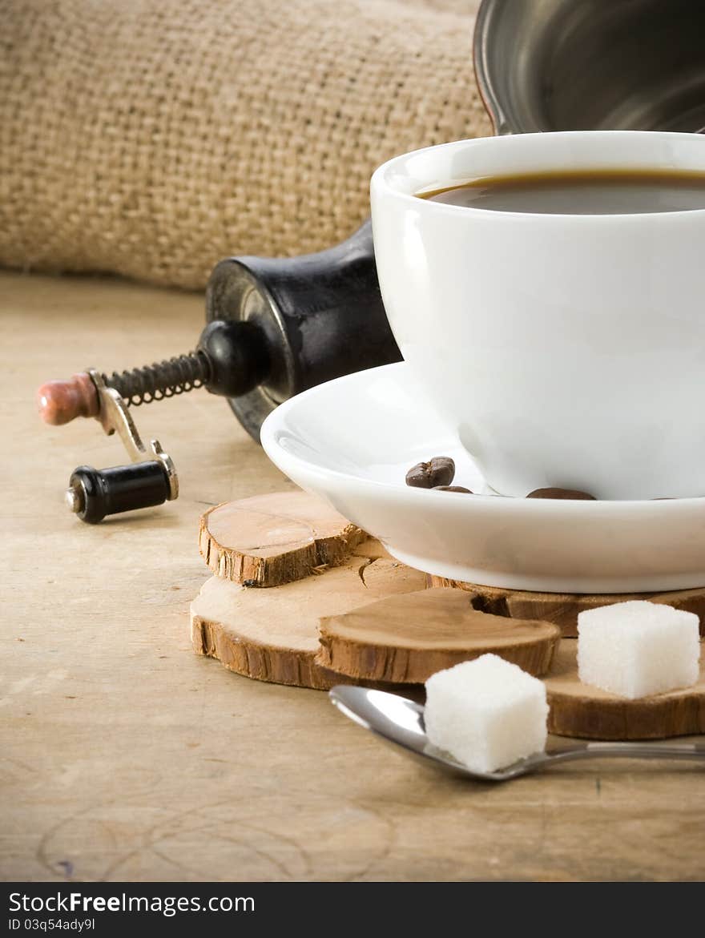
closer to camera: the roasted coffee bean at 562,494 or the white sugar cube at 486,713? The white sugar cube.
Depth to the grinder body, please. 452 millimeters.
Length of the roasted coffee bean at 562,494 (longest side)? 12 millimeters.
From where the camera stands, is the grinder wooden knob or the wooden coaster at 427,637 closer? The wooden coaster.
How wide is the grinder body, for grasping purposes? 45 millimeters.
